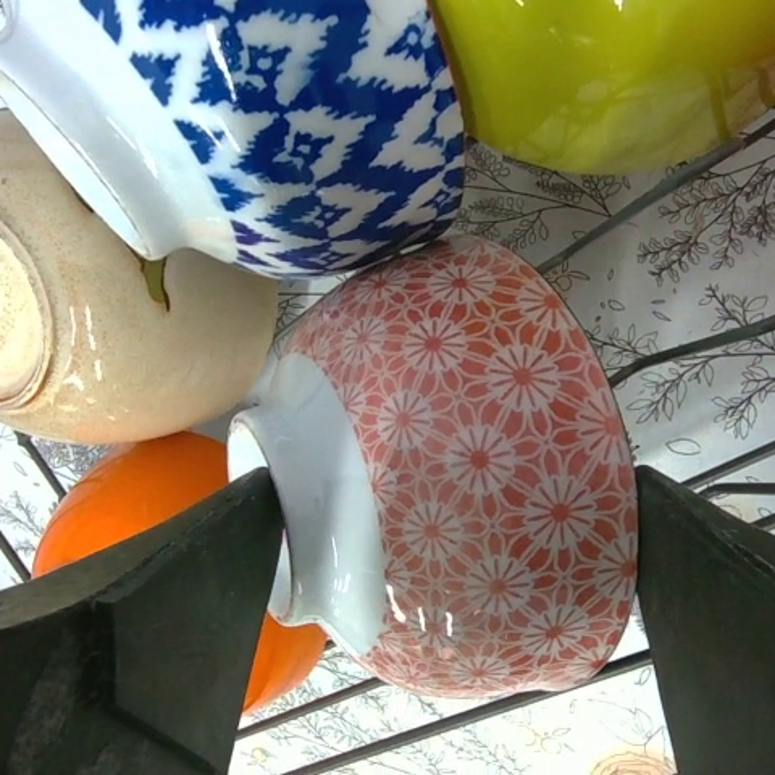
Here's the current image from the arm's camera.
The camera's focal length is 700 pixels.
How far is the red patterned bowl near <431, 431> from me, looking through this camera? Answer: About 13.1 cm.
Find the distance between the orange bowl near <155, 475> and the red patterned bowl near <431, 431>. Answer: Looks like 14.0 cm.
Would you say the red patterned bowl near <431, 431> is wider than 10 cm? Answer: No
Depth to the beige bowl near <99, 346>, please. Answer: Depth: 18.9 cm.
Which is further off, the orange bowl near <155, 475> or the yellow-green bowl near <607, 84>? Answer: It's the orange bowl.
